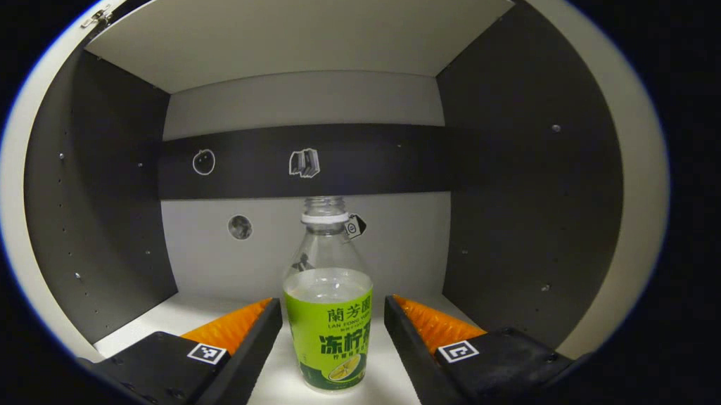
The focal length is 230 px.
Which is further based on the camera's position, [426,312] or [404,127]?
[404,127]

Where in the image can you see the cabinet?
(93, 204)

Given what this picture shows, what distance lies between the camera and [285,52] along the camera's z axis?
0.236 meters

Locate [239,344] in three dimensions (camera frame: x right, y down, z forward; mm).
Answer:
(-58, 85, 81)

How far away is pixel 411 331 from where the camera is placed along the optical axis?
0.339 feet

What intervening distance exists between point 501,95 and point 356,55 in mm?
212

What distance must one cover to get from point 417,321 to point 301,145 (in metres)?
0.280

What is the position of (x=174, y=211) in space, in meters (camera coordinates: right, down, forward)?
(-0.303, 0.022, 0.276)

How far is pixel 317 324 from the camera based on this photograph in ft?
0.399

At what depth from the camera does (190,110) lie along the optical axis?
0.268 m

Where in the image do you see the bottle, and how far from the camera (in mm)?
(328, 304), 120 mm

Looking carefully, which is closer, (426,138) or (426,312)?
(426,312)

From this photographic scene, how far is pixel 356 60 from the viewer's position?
28.1 cm

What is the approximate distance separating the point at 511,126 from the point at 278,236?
0.340m

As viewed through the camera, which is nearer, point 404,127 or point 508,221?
point 508,221

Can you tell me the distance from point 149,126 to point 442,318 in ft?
1.513

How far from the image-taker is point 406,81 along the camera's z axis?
322 millimetres

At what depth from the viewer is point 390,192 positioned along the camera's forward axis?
0.325m

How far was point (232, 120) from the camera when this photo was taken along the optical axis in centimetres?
28.2
